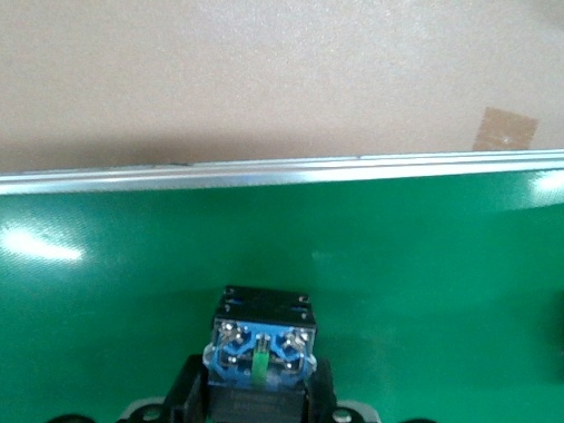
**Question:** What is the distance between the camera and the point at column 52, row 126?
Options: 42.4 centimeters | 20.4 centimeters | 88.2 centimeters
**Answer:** 20.4 centimeters

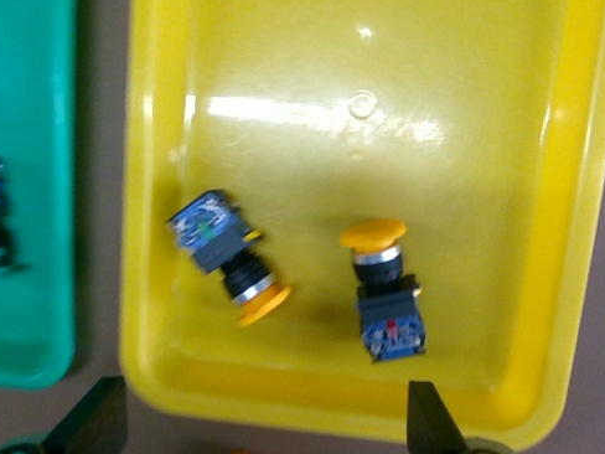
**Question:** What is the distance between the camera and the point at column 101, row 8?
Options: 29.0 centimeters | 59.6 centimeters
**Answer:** 29.0 centimeters

